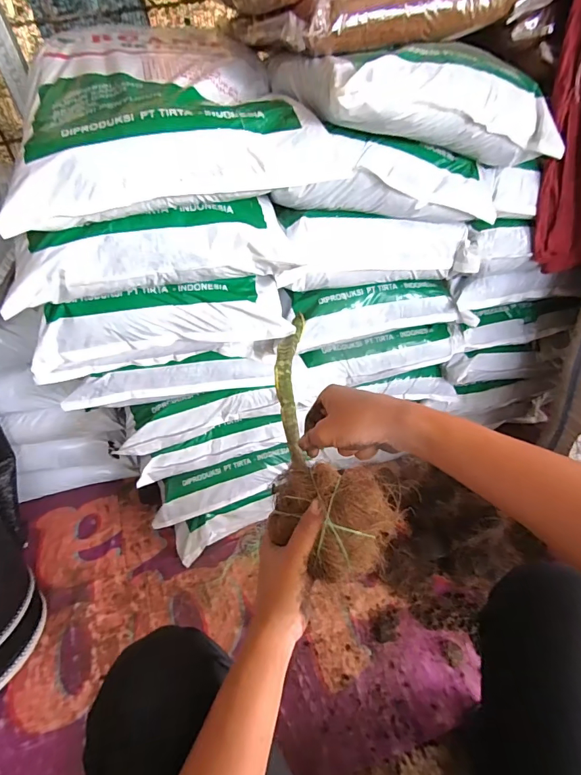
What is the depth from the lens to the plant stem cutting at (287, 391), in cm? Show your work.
Opposite edges: (294, 318), (296, 468)
True size parallel to the image plane ≈ 18.3 cm
Apparent size = √((296 - 294)² + (468 - 318)²) = 150 px
Focal length ≈ 420 px
Distance = focal length · true size / apparent size = 420 · 18.3 / 150 = 51.2 cm
